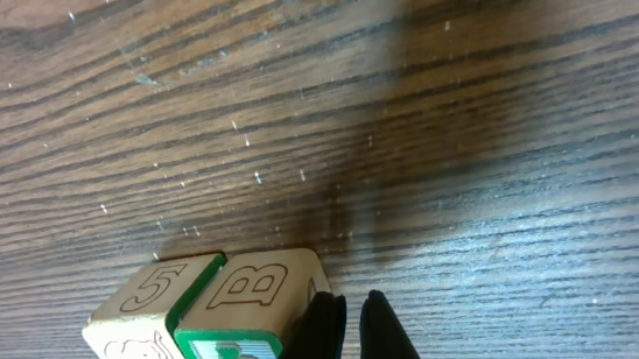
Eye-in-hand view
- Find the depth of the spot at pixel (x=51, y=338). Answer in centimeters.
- 17.5 cm, roughly.
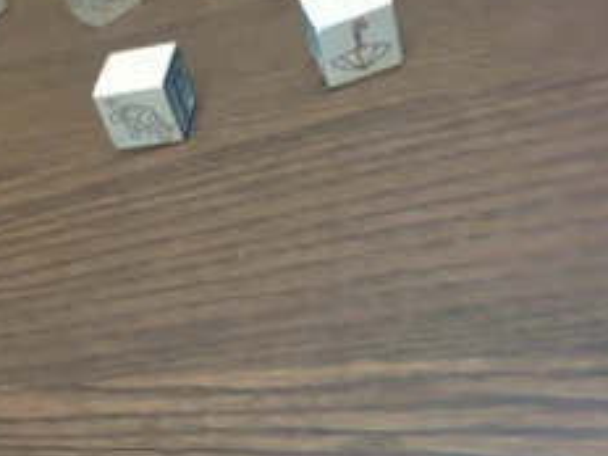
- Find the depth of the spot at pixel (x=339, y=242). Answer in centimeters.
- 28.3 cm, roughly.
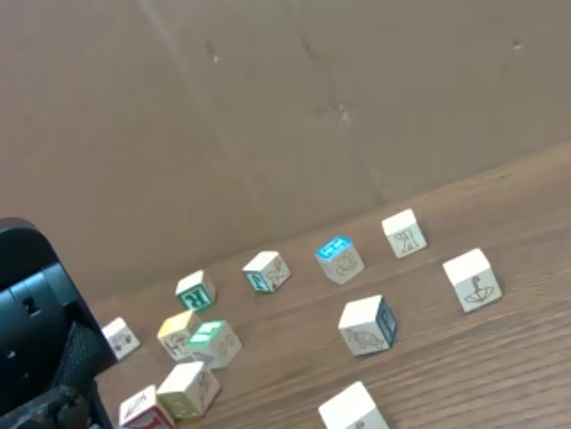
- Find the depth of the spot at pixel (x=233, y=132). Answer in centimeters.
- 66.2 cm, roughly.
